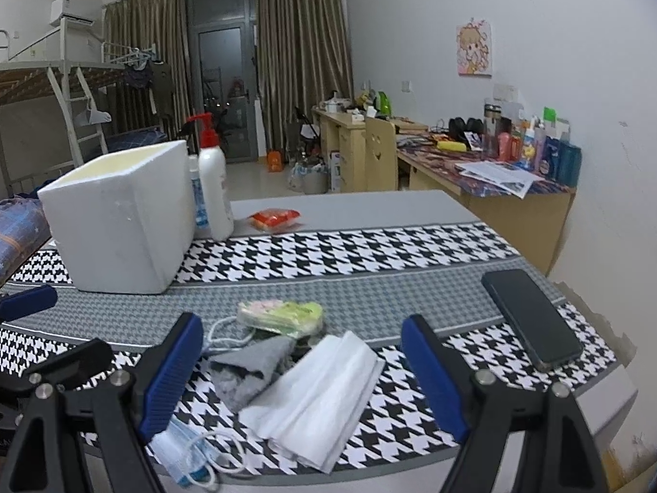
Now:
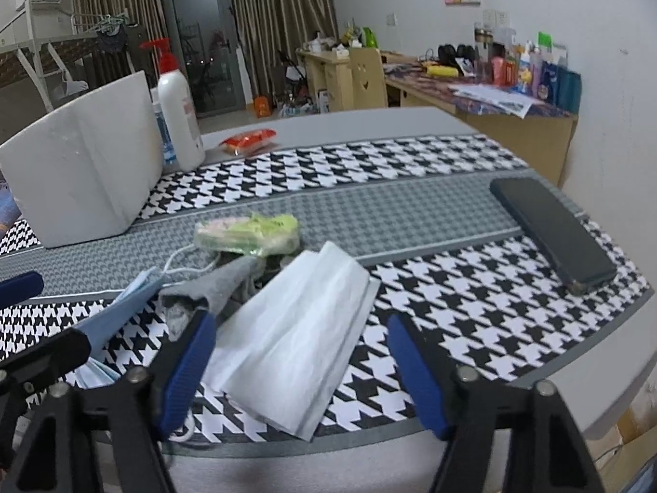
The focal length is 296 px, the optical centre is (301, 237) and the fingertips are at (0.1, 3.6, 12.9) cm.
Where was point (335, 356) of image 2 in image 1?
[350, 415]
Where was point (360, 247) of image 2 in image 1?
[370, 331]
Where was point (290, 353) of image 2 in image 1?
[319, 412]
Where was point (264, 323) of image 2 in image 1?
[299, 390]
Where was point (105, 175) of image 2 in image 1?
[152, 242]
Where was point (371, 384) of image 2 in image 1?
[374, 436]
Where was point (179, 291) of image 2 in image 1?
[234, 362]
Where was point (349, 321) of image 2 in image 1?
[360, 390]
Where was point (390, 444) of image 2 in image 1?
[387, 477]
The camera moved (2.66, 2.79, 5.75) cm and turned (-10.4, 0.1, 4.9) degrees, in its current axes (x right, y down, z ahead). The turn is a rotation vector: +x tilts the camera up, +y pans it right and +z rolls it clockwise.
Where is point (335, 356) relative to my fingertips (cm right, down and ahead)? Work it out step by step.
Match in image 1: (350, 415)
Lens distortion: too large to triangulate
Depth ≈ 14.9 cm
Right of the camera ≈ 1.8 cm
Down from the camera ≈ 6.4 cm
From the fingertips = (right, down, depth) - fingertips = (1.8, 6.4, 14.9) - (0.1, 3.6, 12.9) = (1.7, 2.8, 2.0) cm
Between the fingers? no
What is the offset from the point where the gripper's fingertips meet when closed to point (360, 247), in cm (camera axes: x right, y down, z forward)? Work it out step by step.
Match in image 1: (370, 331)
Lens distortion: too large to triangulate
Depth ≈ 22.8 cm
Right of the camera = (x - centre x) · depth / focal length = (360 - 301) · 22.8 / 296 = 4.5 cm
Down from the camera = (y - centre y) · depth / focal length = (247 - 237) · 22.8 / 296 = 0.8 cm
From the fingertips = (right, down, depth) - fingertips = (4.5, 0.8, 22.8) - (0.1, 3.6, 12.9) = (4.4, -2.8, 9.9) cm
Between the fingers? no
